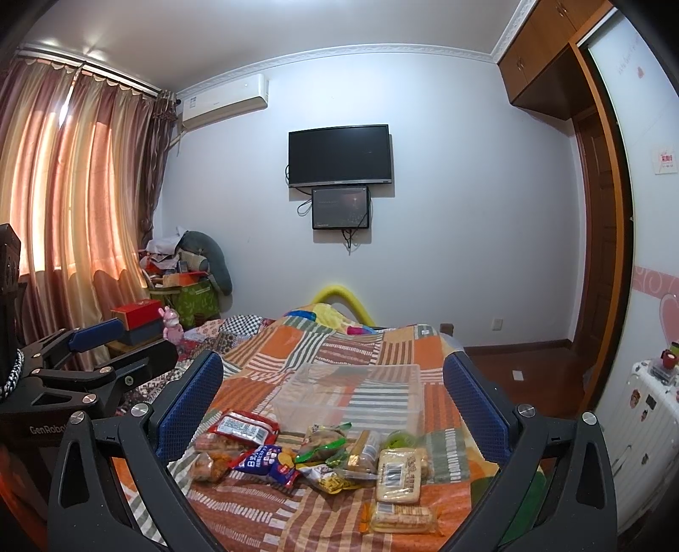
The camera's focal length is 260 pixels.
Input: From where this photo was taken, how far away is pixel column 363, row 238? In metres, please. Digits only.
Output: 1.84
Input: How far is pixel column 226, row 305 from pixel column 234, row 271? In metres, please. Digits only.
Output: 0.31
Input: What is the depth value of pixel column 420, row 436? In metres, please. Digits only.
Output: 0.38
